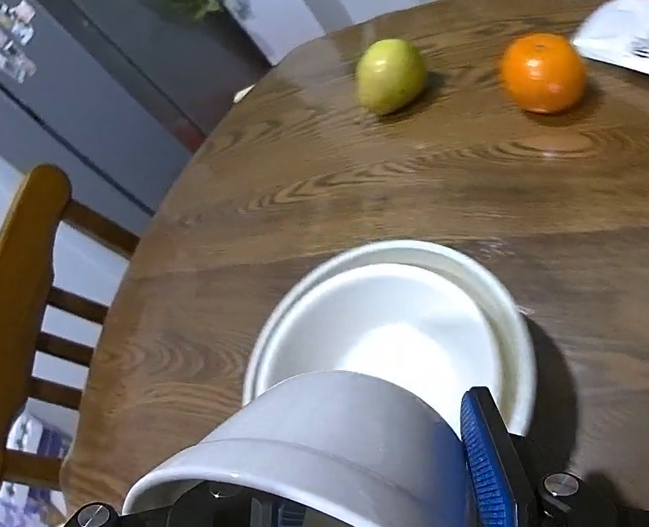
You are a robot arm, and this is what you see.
In this photo, does point column 124, row 160 lie less than 90 cm from the point the shot was taken from? Answer yes or no.
No.
Tell me the distance from the camera to the shallow white bowl located at column 393, row 316.
It's 23 cm away.
What is the depth value of point column 26, row 257?
49 cm, roughly.
State how much farther from the camera point column 458, row 148 is than point column 446, row 353.
9 cm farther.
Let me know the depth of point column 492, row 100.
About 31 cm.
Say the depth of point column 398, row 24.
Roughly 44 cm from the viewpoint.
Say the depth of point column 16, row 109.
Around 109 cm.
